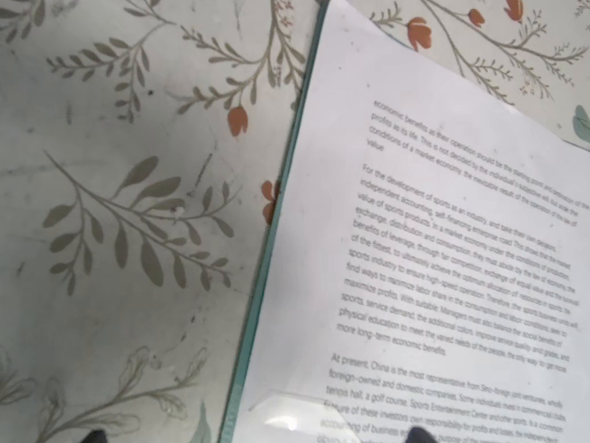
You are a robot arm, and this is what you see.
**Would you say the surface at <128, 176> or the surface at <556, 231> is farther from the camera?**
the surface at <556, 231>

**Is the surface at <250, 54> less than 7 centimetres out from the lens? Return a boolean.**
false

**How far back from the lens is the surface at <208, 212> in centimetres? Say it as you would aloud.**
thirteen centimetres

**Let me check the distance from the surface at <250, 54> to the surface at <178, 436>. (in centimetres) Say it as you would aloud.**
thirteen centimetres

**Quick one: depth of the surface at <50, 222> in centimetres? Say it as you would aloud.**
eleven centimetres

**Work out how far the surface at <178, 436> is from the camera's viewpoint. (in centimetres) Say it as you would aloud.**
twelve centimetres

